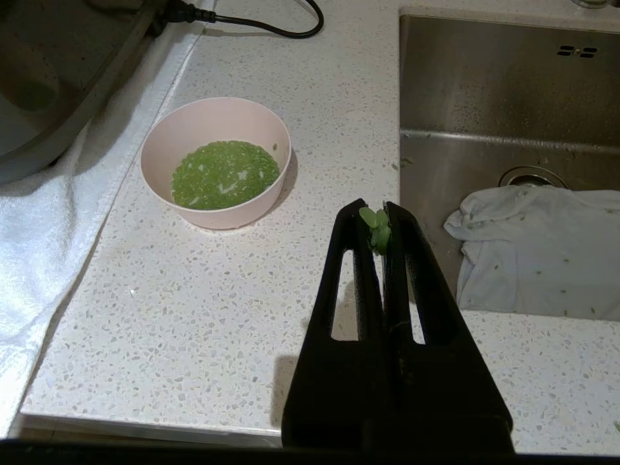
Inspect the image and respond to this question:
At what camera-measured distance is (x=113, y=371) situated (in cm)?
29.5

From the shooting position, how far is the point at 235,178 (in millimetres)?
363

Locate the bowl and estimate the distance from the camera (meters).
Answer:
[216,110], 0.366 meters

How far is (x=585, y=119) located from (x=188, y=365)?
0.618 metres

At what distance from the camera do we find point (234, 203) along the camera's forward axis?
13.73 inches

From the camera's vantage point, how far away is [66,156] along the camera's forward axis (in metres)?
0.368

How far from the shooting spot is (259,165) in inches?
14.47

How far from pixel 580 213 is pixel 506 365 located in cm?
36.1

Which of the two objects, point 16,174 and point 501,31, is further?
point 501,31

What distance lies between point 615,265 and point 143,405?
563 mm

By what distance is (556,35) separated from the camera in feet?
1.622

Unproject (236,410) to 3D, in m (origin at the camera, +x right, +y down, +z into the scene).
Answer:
(-0.048, 0.118, 0.279)

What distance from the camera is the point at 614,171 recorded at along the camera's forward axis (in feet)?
1.929

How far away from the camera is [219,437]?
0.273 meters

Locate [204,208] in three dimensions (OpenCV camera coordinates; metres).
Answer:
(-0.086, -0.019, 0.348)

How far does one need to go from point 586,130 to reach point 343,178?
45.8cm

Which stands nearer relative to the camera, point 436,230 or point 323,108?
point 323,108

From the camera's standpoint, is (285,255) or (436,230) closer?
(285,255)
